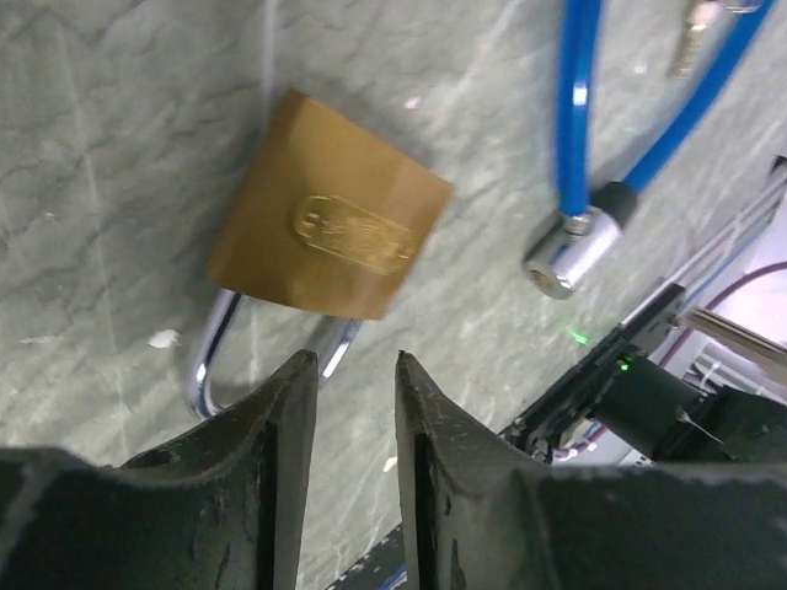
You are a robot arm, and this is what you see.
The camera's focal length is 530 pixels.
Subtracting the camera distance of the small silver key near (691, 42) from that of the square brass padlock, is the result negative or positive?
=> Negative
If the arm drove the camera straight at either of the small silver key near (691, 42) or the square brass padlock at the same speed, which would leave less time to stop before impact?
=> The square brass padlock
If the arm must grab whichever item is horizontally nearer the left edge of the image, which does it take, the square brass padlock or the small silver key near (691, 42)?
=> The square brass padlock
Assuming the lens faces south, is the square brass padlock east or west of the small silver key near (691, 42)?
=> East
